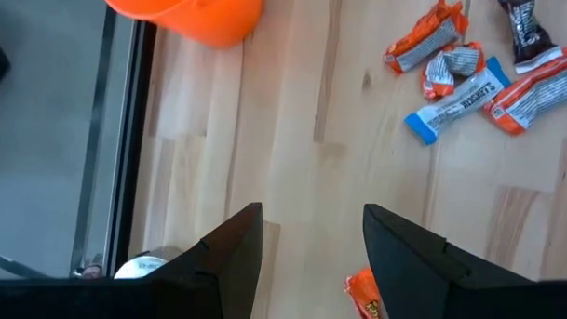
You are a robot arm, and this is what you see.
<question>Pick the nearer of the spot at 436,270 and the spot at 22,104.</question>
<answer>spot at 436,270</answer>
<question>What is the Euclidean distance between the spot at 155,122 and the spot at 335,66? In cm, please. Leave out the unit.</question>
<answer>23.9</answer>
<question>Is the spot at 535,219 less than 14 centimetres out from the lens? Reply YES or NO.</question>
<answer>NO</answer>
<question>Need depth of the spot at 155,122 from the camera. In cm, please. Leave out the unit.</question>
<answer>39.2</answer>
<question>How far away does the spot at 463,141 sit from the point where this was shot? In cm, please. Leave out the unit.</question>
<answer>27.8</answer>
<question>is the spot at 534,147 further away than 40 centimetres from cam
Reply YES or NO.</question>
<answer>NO</answer>
<question>How far into the scene is the spot at 335,66, counting from the camera? In cm, please. Leave out the unit.</question>
<answer>31.9</answer>
